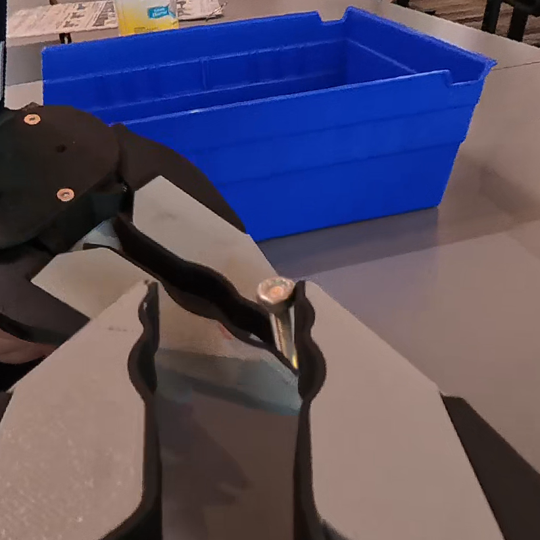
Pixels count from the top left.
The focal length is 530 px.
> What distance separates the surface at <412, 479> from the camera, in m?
approx. 0.076 m
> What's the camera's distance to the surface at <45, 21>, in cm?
approx. 110.1 cm
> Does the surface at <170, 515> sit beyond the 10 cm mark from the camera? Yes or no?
yes
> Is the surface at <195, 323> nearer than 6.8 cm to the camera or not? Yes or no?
no
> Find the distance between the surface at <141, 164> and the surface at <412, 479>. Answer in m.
approx. 0.159 m
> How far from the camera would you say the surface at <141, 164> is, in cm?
approx. 20.1 cm
